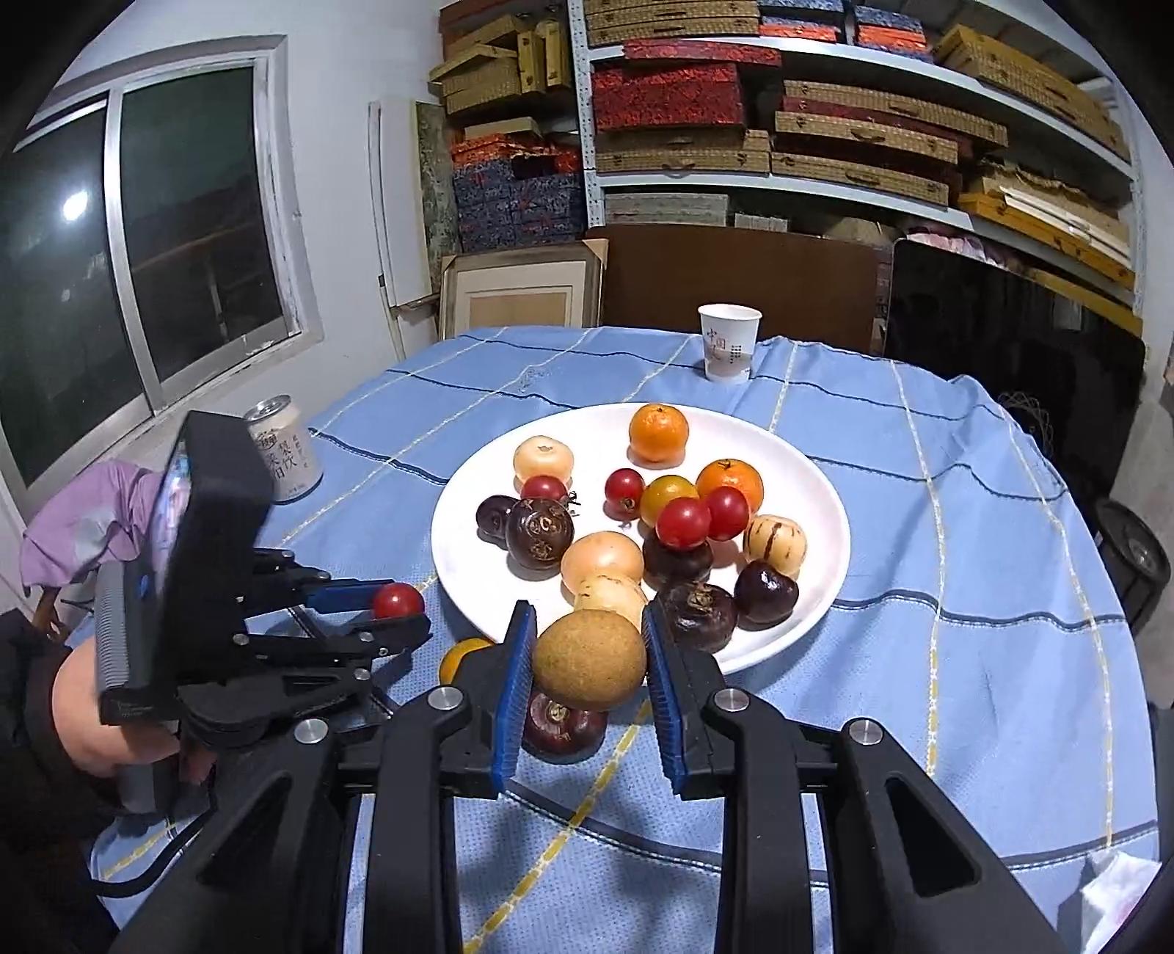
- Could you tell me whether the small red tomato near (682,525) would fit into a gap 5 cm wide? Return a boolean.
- true
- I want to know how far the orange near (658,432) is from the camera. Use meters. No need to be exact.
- 0.33 m
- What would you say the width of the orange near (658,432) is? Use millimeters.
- 45 mm
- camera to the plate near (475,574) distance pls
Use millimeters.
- 254 mm
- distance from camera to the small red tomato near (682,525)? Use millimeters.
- 229 mm
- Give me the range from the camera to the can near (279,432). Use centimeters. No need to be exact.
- 33 cm
